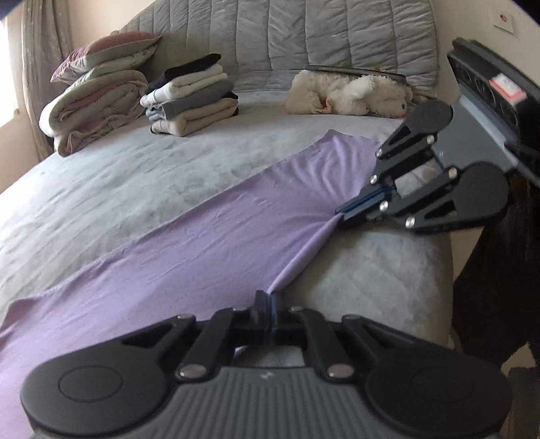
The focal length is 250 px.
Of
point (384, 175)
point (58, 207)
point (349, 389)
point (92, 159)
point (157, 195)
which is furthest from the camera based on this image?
point (92, 159)

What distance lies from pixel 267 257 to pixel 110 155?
0.587m

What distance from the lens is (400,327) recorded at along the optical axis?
133 mm

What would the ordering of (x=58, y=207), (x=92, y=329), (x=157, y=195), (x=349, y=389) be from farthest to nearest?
(x=58, y=207) → (x=157, y=195) → (x=92, y=329) → (x=349, y=389)

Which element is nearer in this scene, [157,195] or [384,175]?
[384,175]

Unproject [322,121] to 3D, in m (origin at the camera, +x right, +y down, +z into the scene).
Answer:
(0.116, -0.240, 0.468)

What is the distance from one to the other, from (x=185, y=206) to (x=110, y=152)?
486 millimetres

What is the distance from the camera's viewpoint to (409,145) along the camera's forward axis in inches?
7.18

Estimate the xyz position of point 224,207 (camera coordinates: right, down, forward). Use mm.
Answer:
(-42, -31, 252)

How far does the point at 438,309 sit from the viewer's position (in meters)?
0.136

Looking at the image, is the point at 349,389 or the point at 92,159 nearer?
the point at 349,389

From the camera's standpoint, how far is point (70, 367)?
0.047 metres

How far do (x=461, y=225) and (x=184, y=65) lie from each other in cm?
62.2

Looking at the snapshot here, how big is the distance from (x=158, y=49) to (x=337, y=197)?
1.295 meters

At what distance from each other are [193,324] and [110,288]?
0.140 metres

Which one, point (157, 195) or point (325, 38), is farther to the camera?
point (325, 38)

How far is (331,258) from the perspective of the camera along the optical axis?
18.8 cm

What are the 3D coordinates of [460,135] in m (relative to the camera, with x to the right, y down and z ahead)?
(0.154, -0.081, 0.143)

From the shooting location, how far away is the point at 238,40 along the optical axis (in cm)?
73.4

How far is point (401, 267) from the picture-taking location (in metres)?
0.170

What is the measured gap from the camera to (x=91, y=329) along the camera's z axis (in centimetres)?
15.5

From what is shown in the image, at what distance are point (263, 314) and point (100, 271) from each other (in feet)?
0.591

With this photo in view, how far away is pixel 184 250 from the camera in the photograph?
0.212 meters
